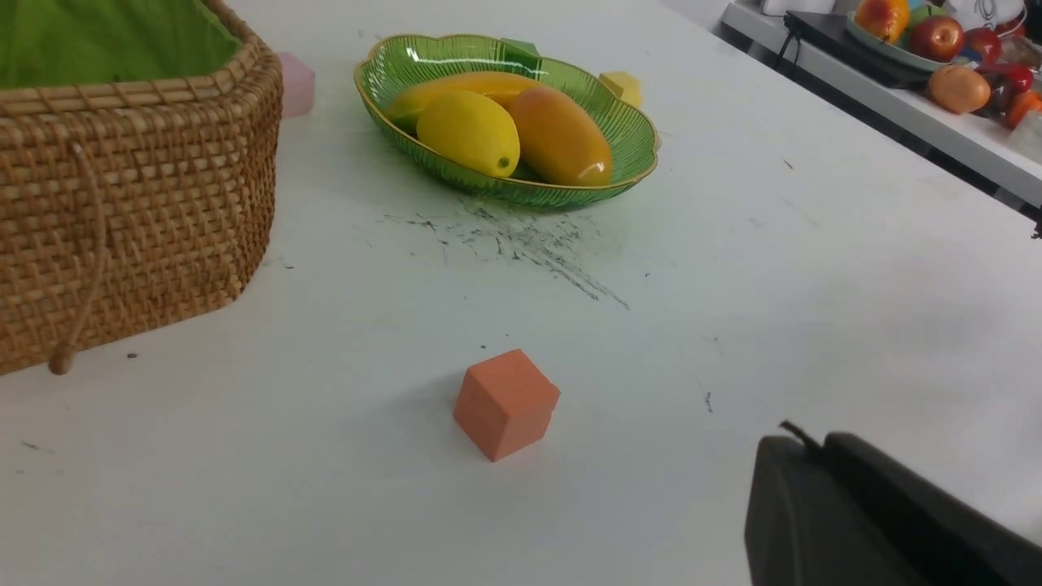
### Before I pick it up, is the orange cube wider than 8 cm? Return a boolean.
false

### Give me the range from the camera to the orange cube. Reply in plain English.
The orange cube appears at a camera distance of 34.5 cm.

